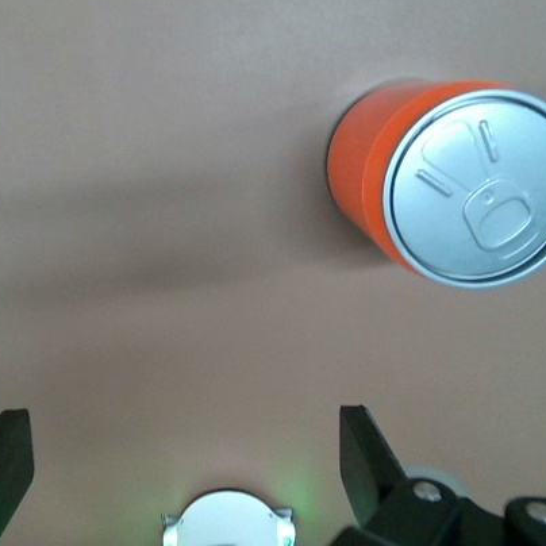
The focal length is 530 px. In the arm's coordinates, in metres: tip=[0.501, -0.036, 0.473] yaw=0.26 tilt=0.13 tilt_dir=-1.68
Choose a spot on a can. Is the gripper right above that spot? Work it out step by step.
Can: at (462, 175)
Going straight down, the gripper lands at: (225, 181)
Gap right in the image ≈ 0.197 m
Gap up in the image ≈ 0.035 m
Image right, in the arm's axes = (cos(yaw), sin(yaw)) = (cos(0.26), sin(0.26)) = (0.966, 0.257)
Image up, in the arm's axes = (-sin(yaw), cos(yaw)) = (-0.257, 0.966)
Move = gap right × image right + gap up × image up = 0.197 × (0.966, 0.257) + 0.035 × (-0.257, 0.966) = (0.181, 0.084) m
Target = tip + move = (0.501, -0.036) + (0.181, 0.084) = (0.682, 0.048) m
Length of the move = √(0.181² + 0.084²) = 0.200 m
Lined up (within 0.02 m)? 0.200 ≥ 0.02, so no
